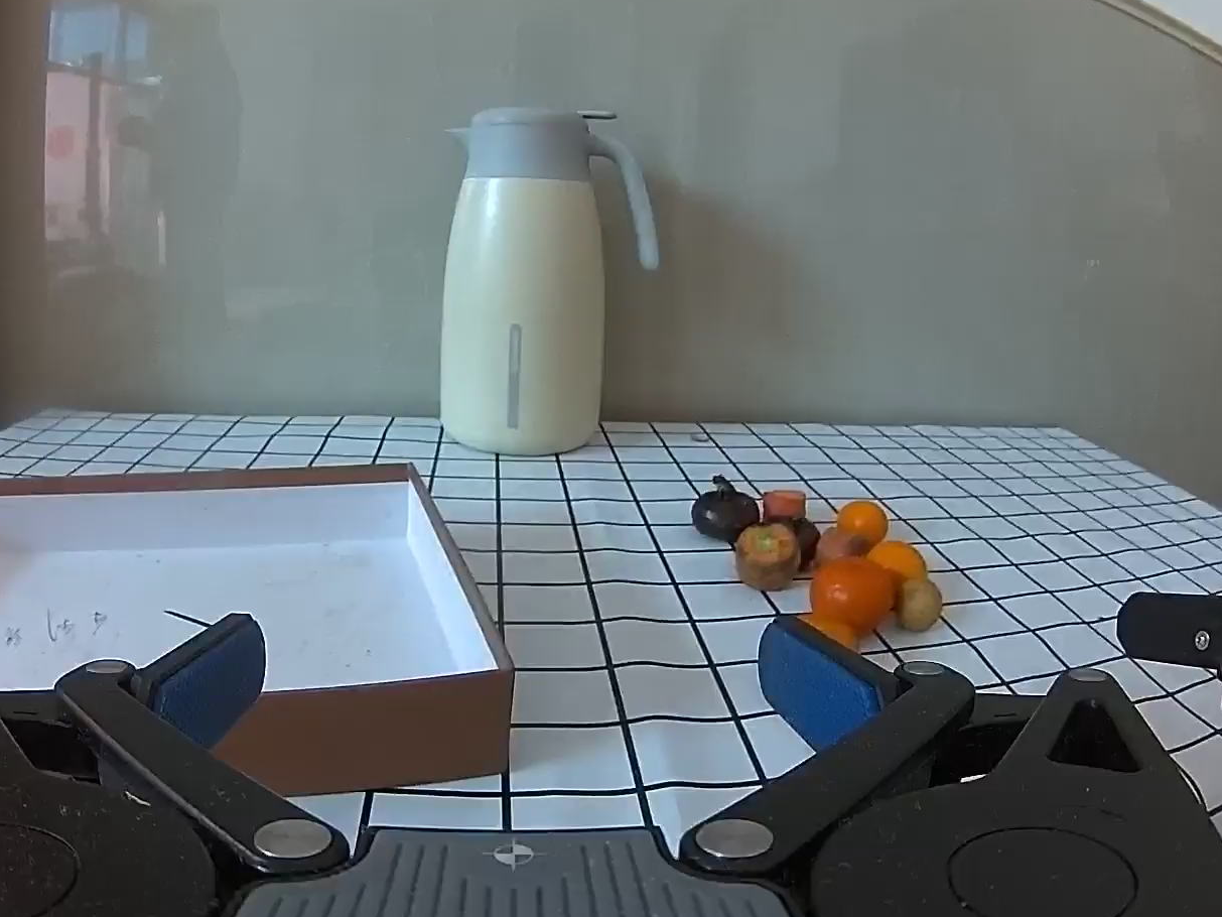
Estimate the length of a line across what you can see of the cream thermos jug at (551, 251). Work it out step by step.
Physical span ≈ 27.4 cm
Endpoints: (542, 454), (558, 111)
Span in the image = √((558 - 542)² + (454 - 111)²) = 343 px
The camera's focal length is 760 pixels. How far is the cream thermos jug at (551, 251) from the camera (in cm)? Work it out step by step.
Distance = focal length · physical span / span in the image = 760 · 27.4 / 343 = 60.7 cm
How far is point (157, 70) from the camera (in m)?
0.632
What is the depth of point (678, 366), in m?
0.722
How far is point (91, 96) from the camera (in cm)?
63.3
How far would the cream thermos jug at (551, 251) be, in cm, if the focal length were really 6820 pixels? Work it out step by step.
Distance = focal length · physical span / span in the image = 6820 · 27.4 / 343 = 544.8 cm
